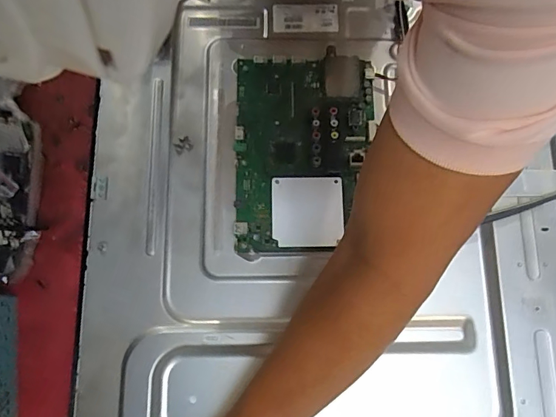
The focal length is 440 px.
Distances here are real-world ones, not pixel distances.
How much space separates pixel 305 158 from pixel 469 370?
0.902ft

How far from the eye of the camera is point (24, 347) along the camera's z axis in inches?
17.49

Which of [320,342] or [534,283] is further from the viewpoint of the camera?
[534,283]

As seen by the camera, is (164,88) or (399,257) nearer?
(399,257)

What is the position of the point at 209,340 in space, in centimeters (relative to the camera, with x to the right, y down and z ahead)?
(-6.9, 13.3, 43.5)

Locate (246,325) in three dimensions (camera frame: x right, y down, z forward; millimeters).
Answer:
(-32, 119, 441)

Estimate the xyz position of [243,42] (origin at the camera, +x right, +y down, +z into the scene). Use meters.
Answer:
(-0.040, -0.194, 0.518)

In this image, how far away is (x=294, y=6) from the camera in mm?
521

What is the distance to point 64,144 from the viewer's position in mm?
502

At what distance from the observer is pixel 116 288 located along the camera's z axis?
45.1 cm

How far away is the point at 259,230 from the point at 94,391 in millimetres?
226

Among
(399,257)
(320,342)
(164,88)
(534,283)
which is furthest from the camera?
(164,88)

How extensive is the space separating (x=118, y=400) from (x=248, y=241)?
20.0cm

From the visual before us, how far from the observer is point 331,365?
0.30m

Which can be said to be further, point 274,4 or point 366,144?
point 274,4

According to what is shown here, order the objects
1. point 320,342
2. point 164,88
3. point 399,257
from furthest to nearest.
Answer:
point 164,88 > point 320,342 > point 399,257

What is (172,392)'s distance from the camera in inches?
16.66

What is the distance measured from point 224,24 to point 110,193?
23.9 cm

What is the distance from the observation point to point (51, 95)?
0.51 m

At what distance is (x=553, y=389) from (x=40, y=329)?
521 millimetres

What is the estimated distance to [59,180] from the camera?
49.8 cm

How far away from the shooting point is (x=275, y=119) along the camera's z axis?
0.49 m

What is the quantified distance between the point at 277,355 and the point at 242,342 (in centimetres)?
11.4
